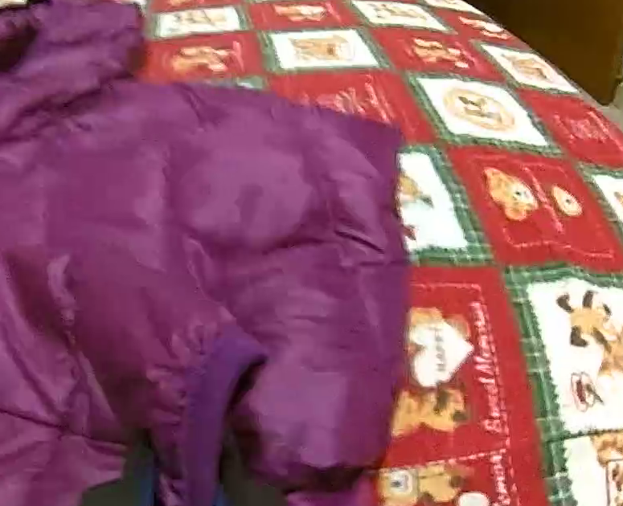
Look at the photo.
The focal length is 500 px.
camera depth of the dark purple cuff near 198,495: 0.10 m.
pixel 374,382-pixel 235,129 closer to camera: Pixel 374,382.
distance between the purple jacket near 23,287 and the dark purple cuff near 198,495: 0.12 m.
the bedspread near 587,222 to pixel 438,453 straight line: 0.17 m.
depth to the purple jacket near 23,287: 0.16 m.
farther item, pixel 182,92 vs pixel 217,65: Pixel 217,65.
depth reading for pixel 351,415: 0.13 m.
